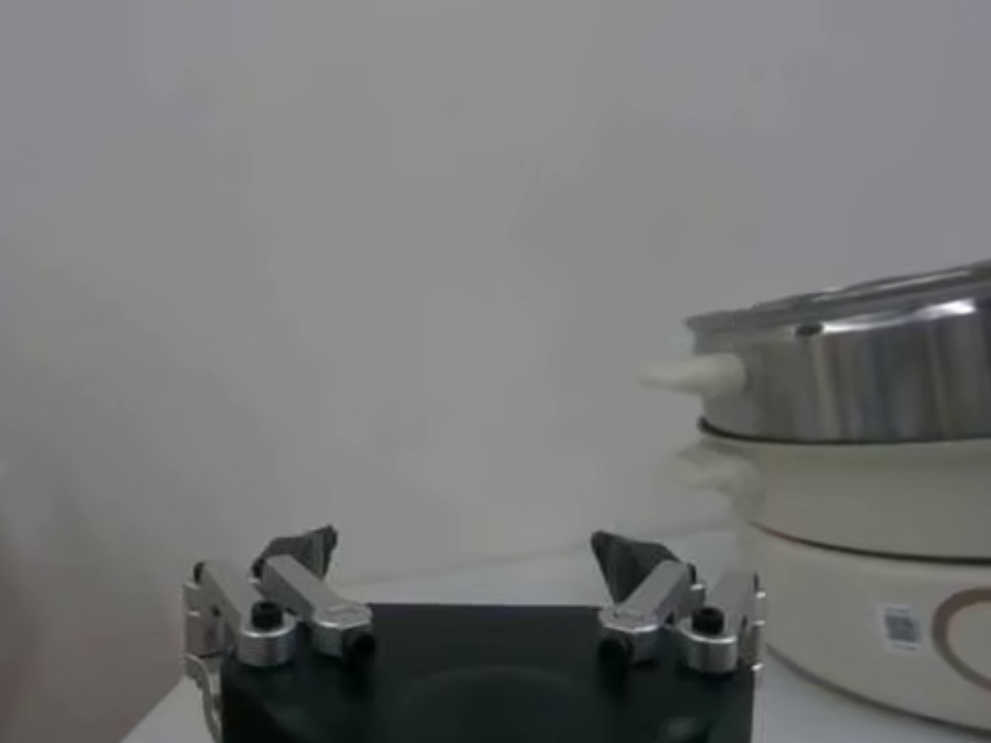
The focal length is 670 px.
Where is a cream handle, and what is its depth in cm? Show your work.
Position in the image: (709, 375)
Edge pixels: (644, 376), (745, 376)
Size in the image = 745 - 644 = 101 px
Real size ≈ 6.2 cm
Distance from the camera = focal length * real size / size in the image = 670 * 6.2 / 101 = 41.1 cm
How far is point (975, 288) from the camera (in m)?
0.298
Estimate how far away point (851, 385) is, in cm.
33.5
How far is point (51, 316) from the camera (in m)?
0.737
